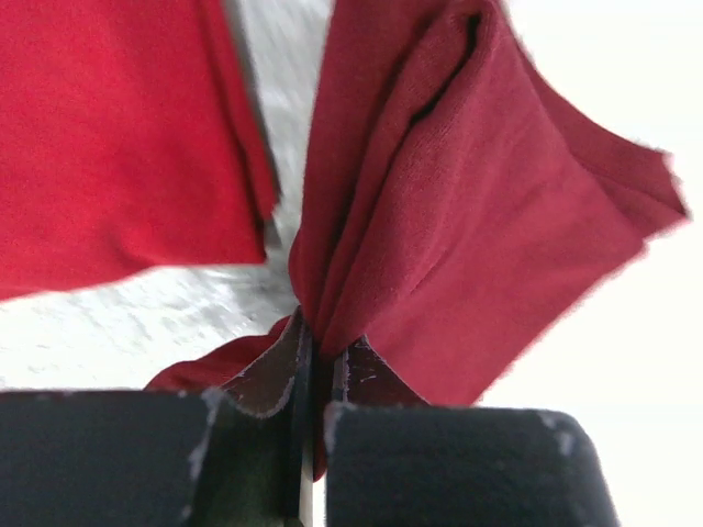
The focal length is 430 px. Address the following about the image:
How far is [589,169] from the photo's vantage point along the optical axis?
215 mm

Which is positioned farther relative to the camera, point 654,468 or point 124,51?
point 654,468

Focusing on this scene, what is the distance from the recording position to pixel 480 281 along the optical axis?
242mm

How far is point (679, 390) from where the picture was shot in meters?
0.374

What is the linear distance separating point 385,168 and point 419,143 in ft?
0.044

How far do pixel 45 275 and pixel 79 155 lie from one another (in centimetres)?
6.4

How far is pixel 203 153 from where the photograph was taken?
18.2 centimetres

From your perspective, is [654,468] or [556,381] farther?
[654,468]

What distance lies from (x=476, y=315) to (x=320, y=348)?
0.173 metres

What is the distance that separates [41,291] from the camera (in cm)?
20.5

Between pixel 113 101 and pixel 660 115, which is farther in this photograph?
pixel 660 115

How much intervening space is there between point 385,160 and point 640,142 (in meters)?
0.186

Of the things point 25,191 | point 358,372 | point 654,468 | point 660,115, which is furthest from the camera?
point 654,468

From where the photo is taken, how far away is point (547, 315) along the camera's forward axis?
0.875ft

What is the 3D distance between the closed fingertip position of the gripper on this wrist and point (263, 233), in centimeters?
8.7

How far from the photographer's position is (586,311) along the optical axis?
30.0 centimetres

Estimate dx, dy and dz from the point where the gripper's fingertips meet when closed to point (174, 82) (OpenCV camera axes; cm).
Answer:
(-6.2, -8.9, 1.6)

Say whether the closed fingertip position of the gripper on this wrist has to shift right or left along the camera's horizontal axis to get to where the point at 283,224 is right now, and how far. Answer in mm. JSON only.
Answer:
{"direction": "left", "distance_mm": 29}

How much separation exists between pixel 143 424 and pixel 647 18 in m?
0.261

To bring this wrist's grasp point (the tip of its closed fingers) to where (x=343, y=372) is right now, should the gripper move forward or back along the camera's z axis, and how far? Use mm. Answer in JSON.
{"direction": "back", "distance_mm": 60}

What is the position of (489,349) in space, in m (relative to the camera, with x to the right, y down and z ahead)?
(0.090, 0.054, 0.278)

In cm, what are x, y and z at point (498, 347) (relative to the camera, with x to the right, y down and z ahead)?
(9.7, 5.3, 28.0)

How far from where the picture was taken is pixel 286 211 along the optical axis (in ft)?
0.733

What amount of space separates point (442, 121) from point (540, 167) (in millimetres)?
88

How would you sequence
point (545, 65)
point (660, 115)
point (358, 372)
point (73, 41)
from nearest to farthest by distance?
point (358, 372), point (73, 41), point (545, 65), point (660, 115)

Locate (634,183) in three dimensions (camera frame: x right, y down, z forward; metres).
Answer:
(0.151, -0.044, 0.226)

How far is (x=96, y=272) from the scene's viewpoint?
0.672 feet
